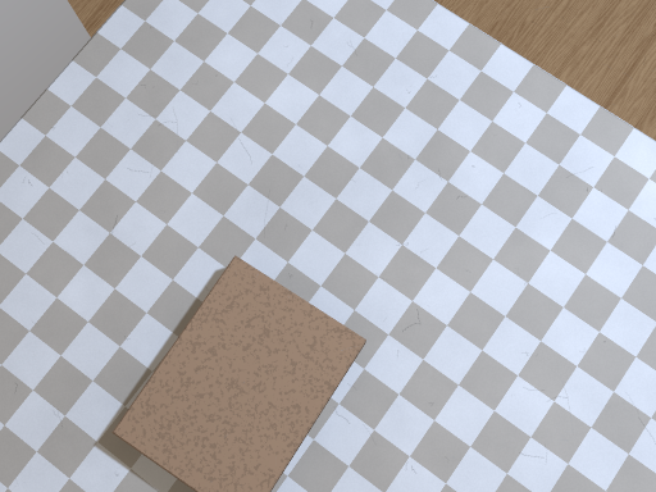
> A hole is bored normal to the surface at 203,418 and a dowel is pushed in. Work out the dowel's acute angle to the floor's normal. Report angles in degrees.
0 deg
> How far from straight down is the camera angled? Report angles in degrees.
14 deg
